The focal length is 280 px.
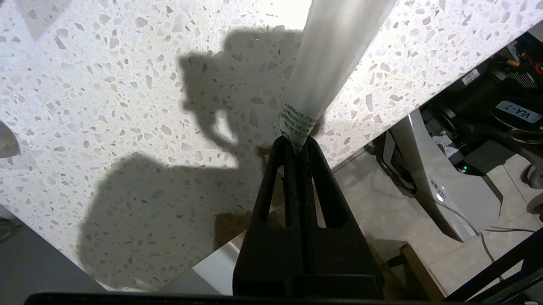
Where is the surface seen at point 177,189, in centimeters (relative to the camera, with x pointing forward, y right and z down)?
(14.5, -4.9, 1.7)

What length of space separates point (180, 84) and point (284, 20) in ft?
0.178

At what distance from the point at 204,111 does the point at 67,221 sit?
0.104 meters

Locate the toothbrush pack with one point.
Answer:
[326, 63]

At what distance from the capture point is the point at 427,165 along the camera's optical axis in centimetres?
77.6

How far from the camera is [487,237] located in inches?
44.82

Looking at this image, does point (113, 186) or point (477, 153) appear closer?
point (113, 186)

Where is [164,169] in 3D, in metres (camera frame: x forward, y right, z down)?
(0.142, -0.055, 0.007)

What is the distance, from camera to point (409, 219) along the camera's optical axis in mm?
1113

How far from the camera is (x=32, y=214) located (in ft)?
0.507

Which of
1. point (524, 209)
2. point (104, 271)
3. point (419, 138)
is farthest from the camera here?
point (524, 209)

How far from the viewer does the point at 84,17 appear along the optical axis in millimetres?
119

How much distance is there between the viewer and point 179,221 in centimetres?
15.2

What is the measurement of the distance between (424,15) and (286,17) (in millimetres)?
57

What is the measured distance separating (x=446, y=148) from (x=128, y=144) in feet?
2.870

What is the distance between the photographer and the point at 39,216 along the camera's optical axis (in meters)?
0.155

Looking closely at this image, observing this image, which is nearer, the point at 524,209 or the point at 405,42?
the point at 405,42

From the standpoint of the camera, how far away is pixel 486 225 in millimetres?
829
